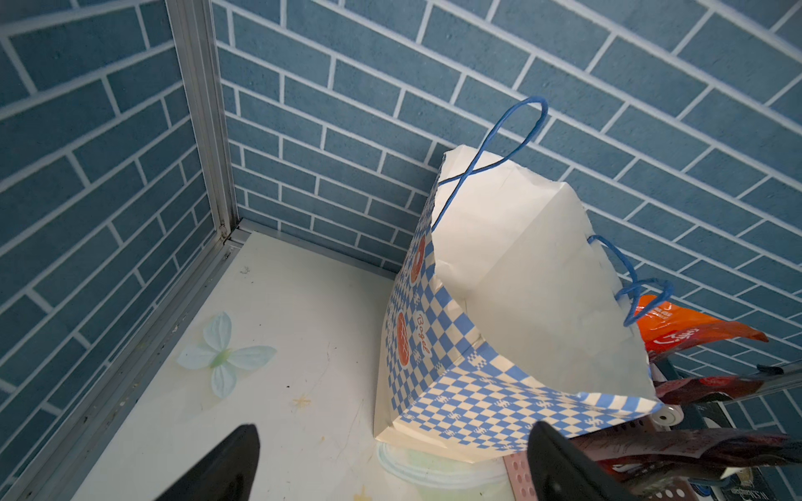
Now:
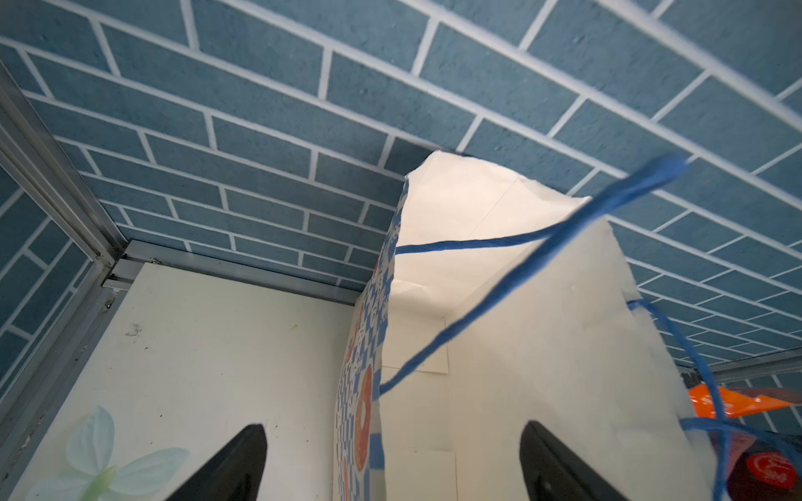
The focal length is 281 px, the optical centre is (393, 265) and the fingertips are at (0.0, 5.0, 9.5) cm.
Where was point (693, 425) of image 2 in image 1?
[620, 294]
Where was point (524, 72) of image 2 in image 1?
[516, 102]
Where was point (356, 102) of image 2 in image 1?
[415, 120]
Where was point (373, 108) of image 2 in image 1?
[425, 123]
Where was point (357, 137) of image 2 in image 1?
[412, 143]
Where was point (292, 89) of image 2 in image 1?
[378, 111]
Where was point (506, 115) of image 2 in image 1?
[507, 128]
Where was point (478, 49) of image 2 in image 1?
[488, 89]
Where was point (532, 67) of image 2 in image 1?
[520, 99]
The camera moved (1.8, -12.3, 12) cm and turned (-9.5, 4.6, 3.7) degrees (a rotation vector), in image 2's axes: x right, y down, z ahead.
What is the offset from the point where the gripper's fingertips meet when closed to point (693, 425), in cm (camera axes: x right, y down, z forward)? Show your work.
In image 1: (620, 294)
Lens distortion: small
Corrected for the turn = (620, 294) rotated by (9.5, -4.6, -3.7) degrees = (585, 234)
Parallax in y = 234 - 425 = -191 px
Pixels from centre = 234 - 265 = -31 px
Depth = (focal length * move down - pixels from centre * move ahead) / parallax = (281 * (-12.3) - (-31) * 12) / (-191) = (-3456.3 - (-372)) / (-191) = -3084.3 / (-191) = 16.1 cm
Right of the camera: about 17.3 cm
Down from the camera: about 8.5 cm
From the fingertips = (right, down, depth) - fingertips = (17.3, 8.5, 16.1) - (0.0, 5.0, 9.5) = (17.3, 3.5, 6.6) cm
Is that point where the fingertips would close? no
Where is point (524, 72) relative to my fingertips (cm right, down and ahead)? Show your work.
In image 1: (516, 102)
Lens distortion: small, but non-square pixels can throw off triangulation
Depth: about 20.3 cm
Right of the camera: about 9.5 cm
Down from the camera: about -13.1 cm
From the fingertips = (right, down, depth) - fingertips = (9.5, -13.1, 20.3) - (0.0, 5.0, 9.5) = (9.5, -18.1, 10.8) cm
Is that point where the fingertips would close? no
